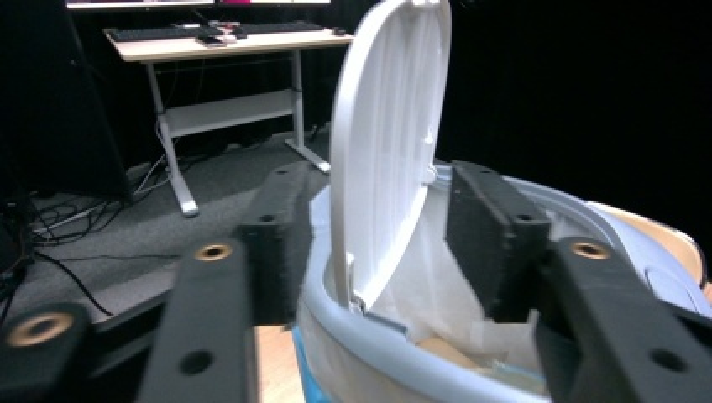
Which one is less deep in the scene, the surface at (711, 247) or the surface at (407, 61)?
=> the surface at (407, 61)
So how far away from us is the surface at (272, 160) in this picture?
=> 2.24 m
As seen in the photo, which lies farther from the camera: the surface at (321, 36) or the surface at (415, 272)?
=> the surface at (321, 36)
In this photo, does the surface at (533, 81) lie less than 0.58 m from the point the shot was taken from? (Y/N)
=> N
I'd like the distance from the camera to the surface at (24, 158).
=> 1.53 m
